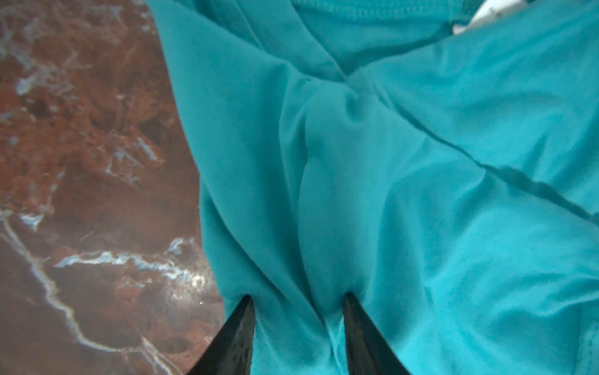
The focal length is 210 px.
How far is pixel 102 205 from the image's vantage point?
0.282 ft

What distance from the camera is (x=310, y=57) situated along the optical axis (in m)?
0.081

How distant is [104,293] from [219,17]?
119 millimetres

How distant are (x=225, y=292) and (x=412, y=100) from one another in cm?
11.0

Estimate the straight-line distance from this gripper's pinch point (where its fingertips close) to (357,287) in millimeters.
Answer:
29

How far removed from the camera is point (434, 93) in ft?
0.285

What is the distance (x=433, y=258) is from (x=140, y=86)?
141 millimetres

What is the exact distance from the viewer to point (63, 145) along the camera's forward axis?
0.081 metres

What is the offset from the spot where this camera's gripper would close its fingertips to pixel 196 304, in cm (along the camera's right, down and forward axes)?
(-4.6, 0.0, 0.3)

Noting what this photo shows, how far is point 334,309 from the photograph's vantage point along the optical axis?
0.308 feet

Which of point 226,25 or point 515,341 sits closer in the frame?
point 226,25

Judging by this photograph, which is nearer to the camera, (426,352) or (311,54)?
(311,54)

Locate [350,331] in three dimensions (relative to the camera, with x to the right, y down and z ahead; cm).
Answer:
(2.0, 5.2, 8.0)

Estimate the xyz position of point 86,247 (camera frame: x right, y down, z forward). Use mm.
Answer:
(-90, 24, 89)

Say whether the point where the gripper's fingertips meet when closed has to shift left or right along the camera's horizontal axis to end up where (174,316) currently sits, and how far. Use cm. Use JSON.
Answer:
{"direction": "left", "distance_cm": 5.7}

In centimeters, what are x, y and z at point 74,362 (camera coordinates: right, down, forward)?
(-10.5, 7.7, 9.9)

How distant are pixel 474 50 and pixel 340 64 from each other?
0.054m

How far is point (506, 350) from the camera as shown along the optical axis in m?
0.111

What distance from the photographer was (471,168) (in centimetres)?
9.3

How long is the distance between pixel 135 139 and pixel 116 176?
0.016 m

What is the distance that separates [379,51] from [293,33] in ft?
0.113

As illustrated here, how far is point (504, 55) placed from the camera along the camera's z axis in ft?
0.281

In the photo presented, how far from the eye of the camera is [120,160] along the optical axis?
83 mm

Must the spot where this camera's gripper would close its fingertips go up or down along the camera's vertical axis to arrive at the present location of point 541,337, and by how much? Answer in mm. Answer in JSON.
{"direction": "down", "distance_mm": 23}
